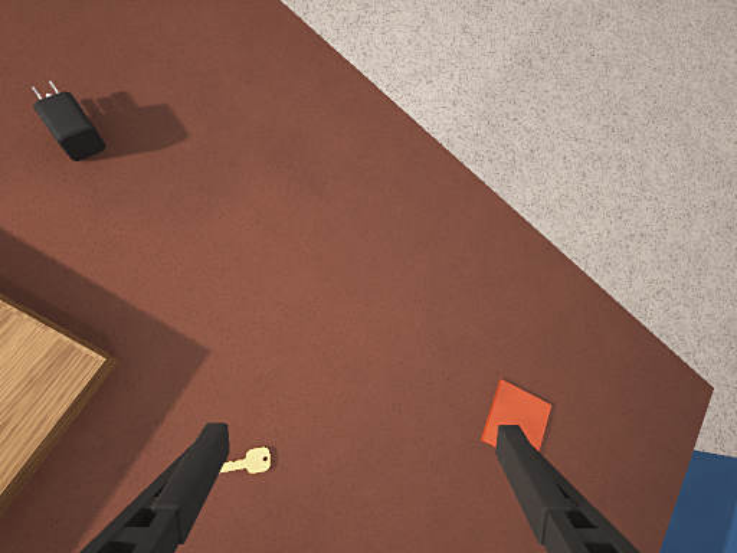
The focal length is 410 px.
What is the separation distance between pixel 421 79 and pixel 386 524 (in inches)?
65.13

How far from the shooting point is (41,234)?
12.81 inches

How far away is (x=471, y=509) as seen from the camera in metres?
0.381

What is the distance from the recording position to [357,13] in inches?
64.24

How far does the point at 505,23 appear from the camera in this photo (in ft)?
6.118

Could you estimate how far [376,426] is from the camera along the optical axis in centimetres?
37.1

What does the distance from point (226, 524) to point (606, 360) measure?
41.6cm

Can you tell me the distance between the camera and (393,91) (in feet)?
5.264

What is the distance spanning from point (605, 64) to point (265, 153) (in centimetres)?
224.0

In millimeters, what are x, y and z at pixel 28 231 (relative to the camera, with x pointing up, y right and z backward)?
(36, -267, -323)

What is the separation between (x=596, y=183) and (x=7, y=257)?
2021 millimetres

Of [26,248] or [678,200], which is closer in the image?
[26,248]

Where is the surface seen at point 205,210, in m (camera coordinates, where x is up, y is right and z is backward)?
(0.058, -0.146, -0.367)

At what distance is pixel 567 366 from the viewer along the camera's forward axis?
17.56 inches

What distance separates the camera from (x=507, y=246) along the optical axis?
45.5 cm

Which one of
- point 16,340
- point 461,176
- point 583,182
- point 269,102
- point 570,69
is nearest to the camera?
point 16,340

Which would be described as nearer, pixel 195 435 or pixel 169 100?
pixel 195 435
